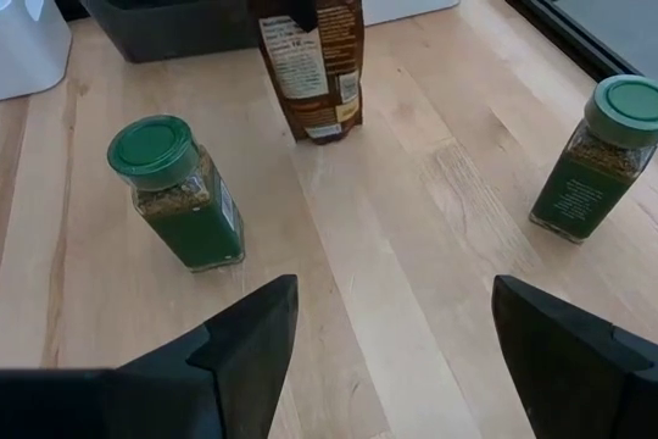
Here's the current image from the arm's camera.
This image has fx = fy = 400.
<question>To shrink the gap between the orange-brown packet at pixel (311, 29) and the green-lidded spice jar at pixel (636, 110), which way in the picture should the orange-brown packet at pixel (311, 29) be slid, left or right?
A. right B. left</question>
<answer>A</answer>
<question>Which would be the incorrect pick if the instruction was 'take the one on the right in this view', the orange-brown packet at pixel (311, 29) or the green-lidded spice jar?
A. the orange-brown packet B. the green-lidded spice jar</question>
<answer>A</answer>
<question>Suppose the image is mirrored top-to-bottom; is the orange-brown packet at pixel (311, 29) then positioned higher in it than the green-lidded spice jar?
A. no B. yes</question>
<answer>A</answer>
